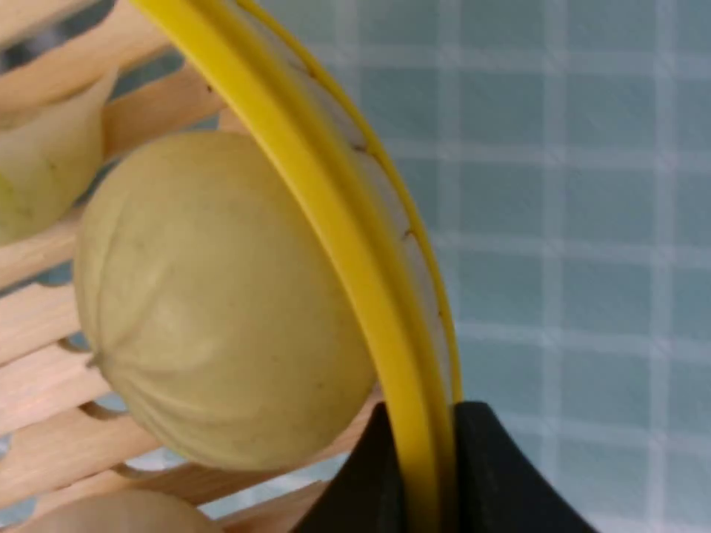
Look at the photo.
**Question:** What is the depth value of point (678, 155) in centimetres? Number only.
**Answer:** 22.6

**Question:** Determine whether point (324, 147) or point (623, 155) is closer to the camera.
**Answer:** point (324, 147)

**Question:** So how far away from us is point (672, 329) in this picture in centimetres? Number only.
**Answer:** 23.0

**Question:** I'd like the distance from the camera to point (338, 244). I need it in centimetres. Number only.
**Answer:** 8.2

